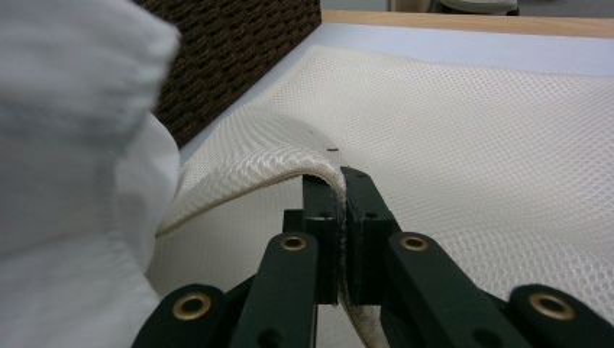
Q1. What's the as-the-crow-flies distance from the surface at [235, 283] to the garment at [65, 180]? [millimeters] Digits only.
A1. 115

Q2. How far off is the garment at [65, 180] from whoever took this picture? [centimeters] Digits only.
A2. 10.1

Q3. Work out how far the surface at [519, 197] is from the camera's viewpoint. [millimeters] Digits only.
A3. 192

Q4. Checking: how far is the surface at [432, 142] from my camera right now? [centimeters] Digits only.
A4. 23.8

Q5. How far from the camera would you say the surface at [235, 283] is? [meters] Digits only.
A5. 0.190

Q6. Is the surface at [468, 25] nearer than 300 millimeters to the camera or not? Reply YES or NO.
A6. NO

